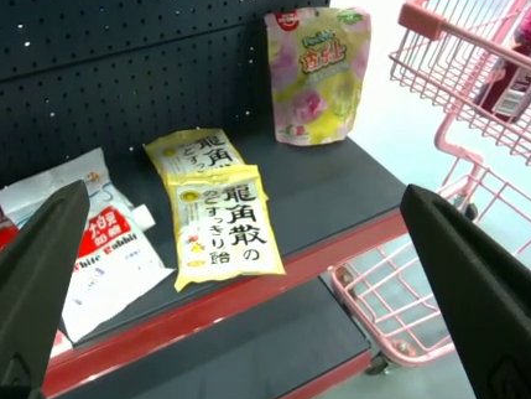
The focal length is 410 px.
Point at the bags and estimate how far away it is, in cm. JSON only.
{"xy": [218, 214], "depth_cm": 53.9}
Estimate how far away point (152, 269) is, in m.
0.49
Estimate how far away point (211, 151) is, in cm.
63.4
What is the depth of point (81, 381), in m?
0.46
